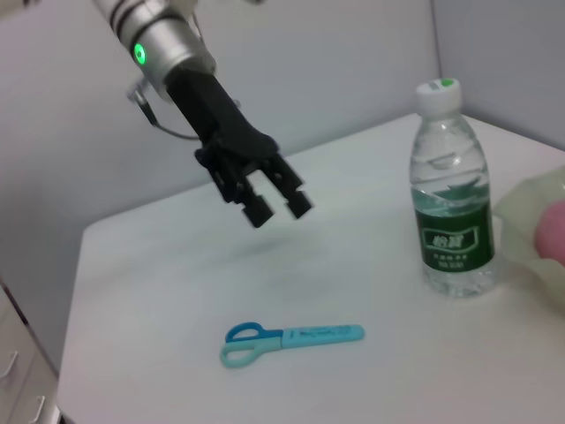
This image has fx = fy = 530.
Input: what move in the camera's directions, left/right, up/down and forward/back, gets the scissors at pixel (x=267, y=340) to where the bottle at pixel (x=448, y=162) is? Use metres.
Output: Right 0.135 m, up 0.146 m, back 0.060 m
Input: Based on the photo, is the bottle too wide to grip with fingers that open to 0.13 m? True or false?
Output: False
